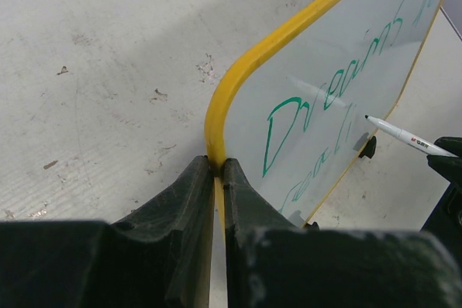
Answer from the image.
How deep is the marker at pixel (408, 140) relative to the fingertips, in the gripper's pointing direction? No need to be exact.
about 4 in
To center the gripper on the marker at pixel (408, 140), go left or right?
right
